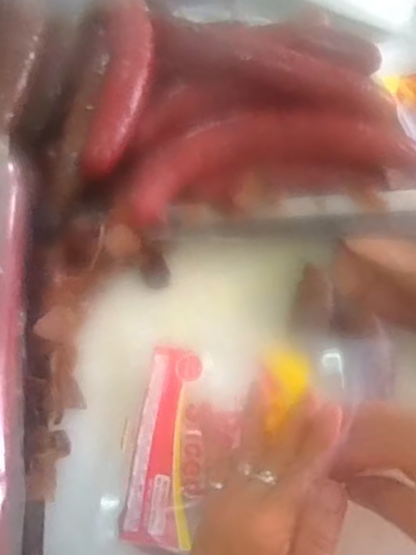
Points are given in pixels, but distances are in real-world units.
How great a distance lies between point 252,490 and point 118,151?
268mm

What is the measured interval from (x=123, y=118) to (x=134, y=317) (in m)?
0.158

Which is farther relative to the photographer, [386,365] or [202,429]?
[386,365]

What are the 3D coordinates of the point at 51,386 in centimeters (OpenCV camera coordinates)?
(-11.0, 7.6, 41.6)

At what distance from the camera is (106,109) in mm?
481

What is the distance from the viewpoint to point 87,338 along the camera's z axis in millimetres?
435

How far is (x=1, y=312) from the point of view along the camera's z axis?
1.279 feet

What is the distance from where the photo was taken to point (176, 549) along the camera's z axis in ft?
1.223

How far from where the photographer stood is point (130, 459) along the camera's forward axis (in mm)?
396

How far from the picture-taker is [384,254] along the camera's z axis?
464 millimetres

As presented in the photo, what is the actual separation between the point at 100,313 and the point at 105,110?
0.546 ft

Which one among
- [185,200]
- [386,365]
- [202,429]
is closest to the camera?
[202,429]

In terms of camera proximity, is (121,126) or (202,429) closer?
(202,429)

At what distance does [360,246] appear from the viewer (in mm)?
470

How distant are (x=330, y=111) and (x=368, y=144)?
0.139 feet

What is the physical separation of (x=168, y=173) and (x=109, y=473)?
0.756 feet

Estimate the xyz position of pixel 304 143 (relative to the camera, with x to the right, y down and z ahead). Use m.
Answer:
(0.079, -0.112, 0.502)

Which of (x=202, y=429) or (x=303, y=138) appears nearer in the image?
(x=202, y=429)

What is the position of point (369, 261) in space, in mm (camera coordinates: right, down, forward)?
(120, -12, 463)

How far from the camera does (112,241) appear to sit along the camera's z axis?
457mm

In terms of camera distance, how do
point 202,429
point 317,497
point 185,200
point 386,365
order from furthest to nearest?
point 185,200, point 386,365, point 202,429, point 317,497

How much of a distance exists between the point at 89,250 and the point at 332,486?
0.778 ft

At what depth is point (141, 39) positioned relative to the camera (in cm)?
50.7
